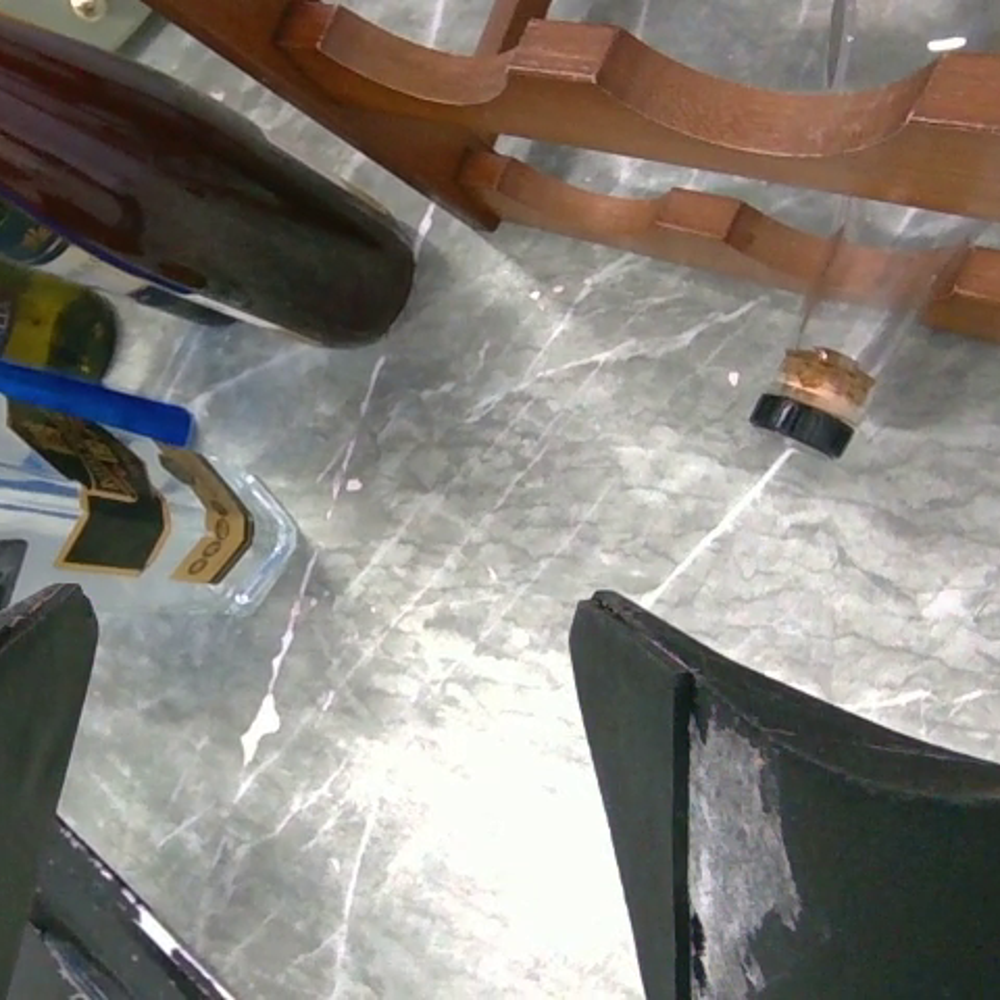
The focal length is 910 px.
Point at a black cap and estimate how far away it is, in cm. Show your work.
Pixel: (782, 415)
Edges: (757, 404), (847, 443)
Apparent size = sqrt((847 - 757)^2 + (443 - 404)^2) = 98 px
Physical size: about 2.7 cm
Depth = focal length * physical size / apparent size = 910 * 2.7 / 98 = 25.1 cm
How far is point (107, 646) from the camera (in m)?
0.53
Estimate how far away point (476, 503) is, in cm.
39.2
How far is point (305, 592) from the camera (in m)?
0.44
